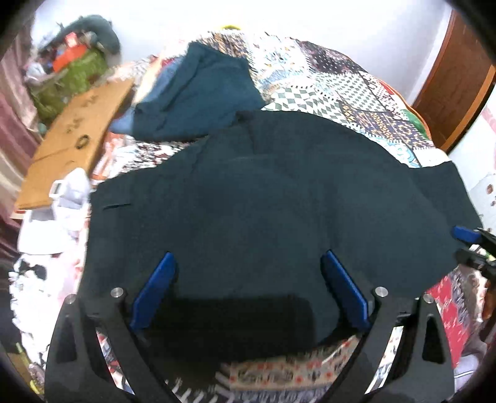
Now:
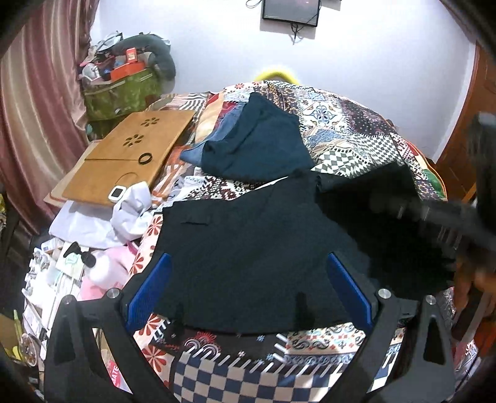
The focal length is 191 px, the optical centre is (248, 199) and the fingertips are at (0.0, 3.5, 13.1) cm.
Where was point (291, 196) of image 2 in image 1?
[232, 144]
